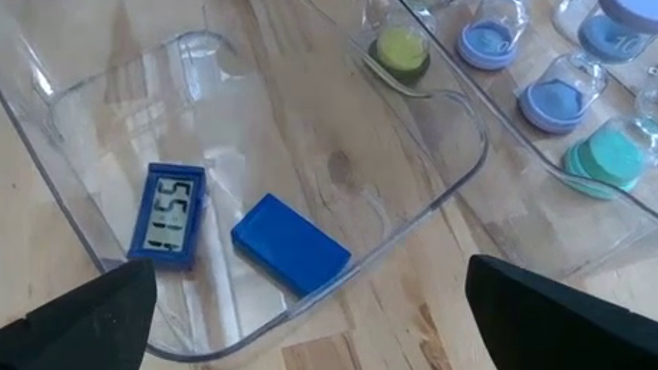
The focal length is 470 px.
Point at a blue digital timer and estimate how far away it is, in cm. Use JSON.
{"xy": [172, 212], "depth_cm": 26.9}
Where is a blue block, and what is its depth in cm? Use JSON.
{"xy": [290, 240], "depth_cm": 26.1}
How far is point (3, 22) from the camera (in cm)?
36.3
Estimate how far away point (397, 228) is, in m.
0.289
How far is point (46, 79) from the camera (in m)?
0.336
